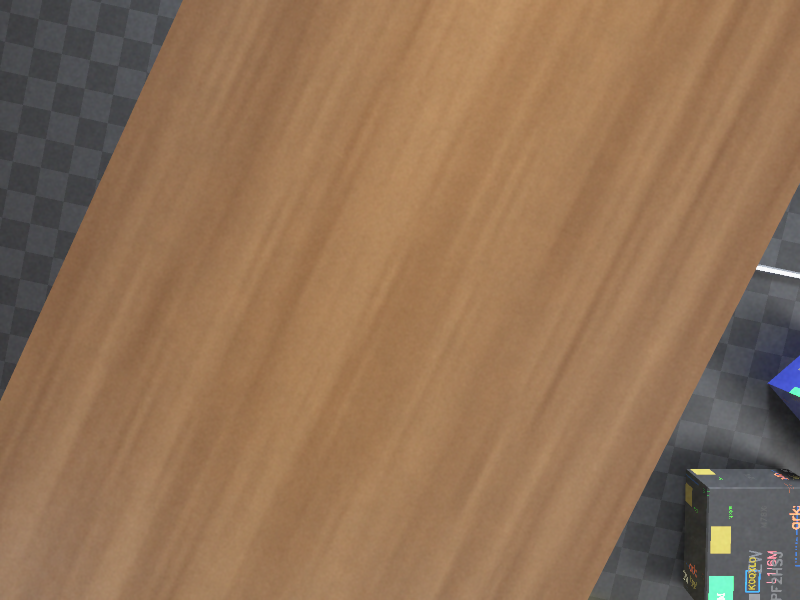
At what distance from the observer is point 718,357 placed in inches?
20.47

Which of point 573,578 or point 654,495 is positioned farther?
point 654,495

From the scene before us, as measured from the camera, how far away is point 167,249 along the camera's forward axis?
0.24 meters

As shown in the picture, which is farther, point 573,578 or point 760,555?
point 760,555

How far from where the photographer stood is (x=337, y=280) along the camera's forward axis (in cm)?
24.5

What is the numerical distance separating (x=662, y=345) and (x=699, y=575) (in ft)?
0.98

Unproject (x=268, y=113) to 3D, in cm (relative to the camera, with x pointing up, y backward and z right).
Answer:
(4.6, -24.1, -3.3)

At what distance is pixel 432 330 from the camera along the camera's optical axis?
9.67 inches

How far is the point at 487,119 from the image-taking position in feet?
0.79

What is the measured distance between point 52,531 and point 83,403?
3.4 cm

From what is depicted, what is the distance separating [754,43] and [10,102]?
397mm

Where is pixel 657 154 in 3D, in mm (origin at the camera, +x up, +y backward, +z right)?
(36, -242, 64)

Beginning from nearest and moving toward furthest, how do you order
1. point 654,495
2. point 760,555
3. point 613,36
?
1. point 613,36
2. point 760,555
3. point 654,495

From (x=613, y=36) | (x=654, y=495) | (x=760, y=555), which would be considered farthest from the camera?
(x=654, y=495)

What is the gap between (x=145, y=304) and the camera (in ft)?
0.80

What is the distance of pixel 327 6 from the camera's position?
0.24 metres

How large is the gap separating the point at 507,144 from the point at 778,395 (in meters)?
0.34

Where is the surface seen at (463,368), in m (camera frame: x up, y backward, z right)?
(-0.017, -0.246, 0.016)

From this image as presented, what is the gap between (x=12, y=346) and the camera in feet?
1.70

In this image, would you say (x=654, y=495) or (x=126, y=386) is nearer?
(x=126, y=386)

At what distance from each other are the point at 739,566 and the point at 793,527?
0.109 ft

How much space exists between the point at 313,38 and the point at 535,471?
122 millimetres

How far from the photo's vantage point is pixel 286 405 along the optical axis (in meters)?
0.25
